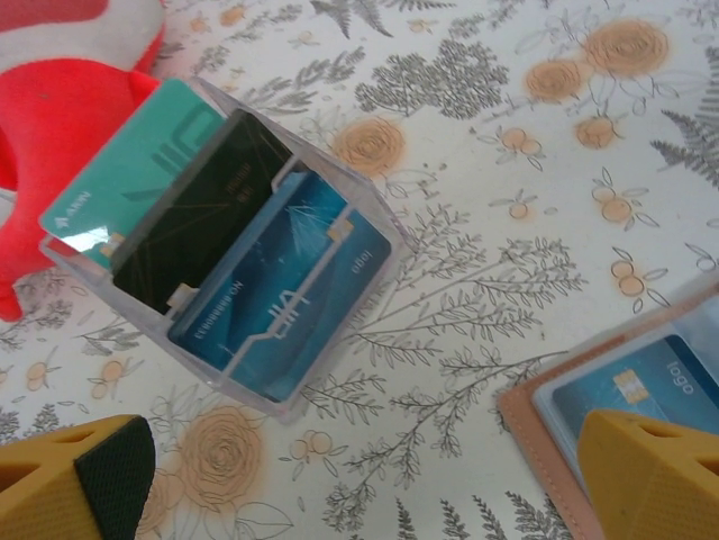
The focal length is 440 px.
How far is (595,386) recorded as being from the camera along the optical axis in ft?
0.550

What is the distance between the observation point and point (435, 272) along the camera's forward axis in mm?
211

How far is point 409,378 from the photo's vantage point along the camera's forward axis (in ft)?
0.643

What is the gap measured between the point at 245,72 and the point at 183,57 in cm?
5.5

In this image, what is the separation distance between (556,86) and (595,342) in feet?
0.454

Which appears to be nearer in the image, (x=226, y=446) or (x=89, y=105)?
(x=226, y=446)

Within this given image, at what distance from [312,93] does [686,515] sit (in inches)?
10.29

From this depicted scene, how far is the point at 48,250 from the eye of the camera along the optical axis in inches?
7.27

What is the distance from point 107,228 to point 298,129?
122 millimetres

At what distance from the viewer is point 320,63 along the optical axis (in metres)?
0.278

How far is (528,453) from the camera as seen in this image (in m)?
0.173

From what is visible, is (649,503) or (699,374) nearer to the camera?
(649,503)

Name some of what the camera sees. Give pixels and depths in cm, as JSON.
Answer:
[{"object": "blue card", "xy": [642, 388], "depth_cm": 16.4}]

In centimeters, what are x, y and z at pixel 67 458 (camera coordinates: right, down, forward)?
(-4.7, 3.1, 7.2)

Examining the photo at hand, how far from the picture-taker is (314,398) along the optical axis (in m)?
0.202

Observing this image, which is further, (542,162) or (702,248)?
(542,162)

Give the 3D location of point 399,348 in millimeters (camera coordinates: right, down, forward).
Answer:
(20, 35, 202)

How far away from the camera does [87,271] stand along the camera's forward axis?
0.187 metres
